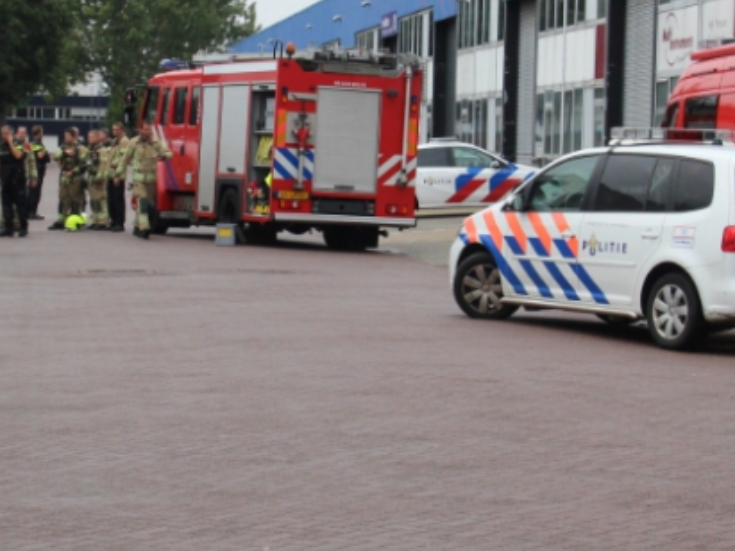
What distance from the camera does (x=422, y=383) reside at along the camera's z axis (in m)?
12.0

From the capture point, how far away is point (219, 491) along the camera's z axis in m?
8.19

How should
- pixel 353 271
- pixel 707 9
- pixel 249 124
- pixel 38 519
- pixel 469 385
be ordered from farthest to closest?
1. pixel 707 9
2. pixel 249 124
3. pixel 353 271
4. pixel 469 385
5. pixel 38 519

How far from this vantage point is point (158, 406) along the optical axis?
10803 millimetres

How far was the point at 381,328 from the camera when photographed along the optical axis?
15787 millimetres

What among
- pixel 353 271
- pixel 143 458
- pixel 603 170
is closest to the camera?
pixel 143 458

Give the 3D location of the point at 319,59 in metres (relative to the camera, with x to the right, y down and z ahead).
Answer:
(-0.73, -3.26, 27.47)

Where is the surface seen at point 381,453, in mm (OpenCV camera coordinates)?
(71, 901, 9286)

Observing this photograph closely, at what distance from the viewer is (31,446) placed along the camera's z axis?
937 centimetres

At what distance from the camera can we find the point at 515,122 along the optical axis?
49899 mm

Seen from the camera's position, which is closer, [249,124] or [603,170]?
[603,170]

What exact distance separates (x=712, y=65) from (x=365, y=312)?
6.77 meters

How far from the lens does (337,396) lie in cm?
1133

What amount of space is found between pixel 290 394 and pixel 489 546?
14.3 ft

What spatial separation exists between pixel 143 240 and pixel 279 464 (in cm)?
2064

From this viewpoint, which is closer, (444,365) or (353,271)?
(444,365)

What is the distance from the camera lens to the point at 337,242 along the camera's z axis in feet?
95.5

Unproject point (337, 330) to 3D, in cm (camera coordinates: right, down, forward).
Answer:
(-26, 46, 1549)

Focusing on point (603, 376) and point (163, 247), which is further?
point (163, 247)

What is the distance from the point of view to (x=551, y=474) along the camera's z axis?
8757 millimetres

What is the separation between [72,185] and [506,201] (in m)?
16.9

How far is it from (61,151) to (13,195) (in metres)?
3.57

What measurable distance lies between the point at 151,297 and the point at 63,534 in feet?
37.2
